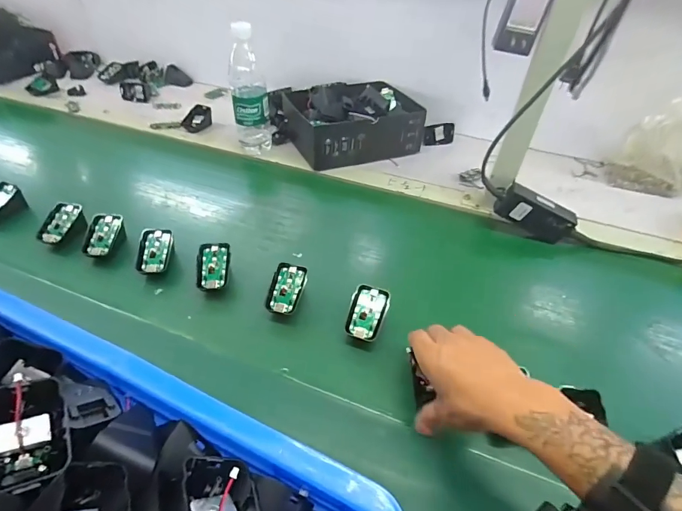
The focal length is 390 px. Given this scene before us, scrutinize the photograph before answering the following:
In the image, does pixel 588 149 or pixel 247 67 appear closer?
pixel 247 67

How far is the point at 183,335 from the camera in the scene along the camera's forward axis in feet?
1.558

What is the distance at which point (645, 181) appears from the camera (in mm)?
729

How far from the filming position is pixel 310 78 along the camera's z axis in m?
1.101

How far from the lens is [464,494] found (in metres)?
0.365

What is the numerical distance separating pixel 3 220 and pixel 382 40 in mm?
923

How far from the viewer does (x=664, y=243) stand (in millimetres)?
612

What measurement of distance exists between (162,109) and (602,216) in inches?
38.37

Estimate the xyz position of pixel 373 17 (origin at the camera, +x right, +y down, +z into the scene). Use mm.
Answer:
(82, -618, 998)

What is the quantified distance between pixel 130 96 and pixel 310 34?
49.5cm

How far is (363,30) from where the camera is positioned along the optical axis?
1.019 m

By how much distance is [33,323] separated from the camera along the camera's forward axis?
0.305 metres

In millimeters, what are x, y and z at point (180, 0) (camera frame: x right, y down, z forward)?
(-432, -686, 1027)

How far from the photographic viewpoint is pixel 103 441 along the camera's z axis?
0.761 ft

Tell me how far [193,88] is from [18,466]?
0.982 metres

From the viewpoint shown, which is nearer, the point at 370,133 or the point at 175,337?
the point at 175,337

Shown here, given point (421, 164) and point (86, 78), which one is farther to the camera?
point (86, 78)

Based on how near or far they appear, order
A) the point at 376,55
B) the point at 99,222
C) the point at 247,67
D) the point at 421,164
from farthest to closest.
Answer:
the point at 376,55 → the point at 421,164 → the point at 247,67 → the point at 99,222

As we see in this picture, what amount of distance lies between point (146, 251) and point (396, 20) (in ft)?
2.779

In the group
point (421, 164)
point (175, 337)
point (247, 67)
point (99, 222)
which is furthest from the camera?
point (421, 164)

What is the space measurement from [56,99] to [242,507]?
110.4 centimetres

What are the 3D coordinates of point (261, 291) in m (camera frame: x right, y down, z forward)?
(-0.112, 0.050, 0.538)

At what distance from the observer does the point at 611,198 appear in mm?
713
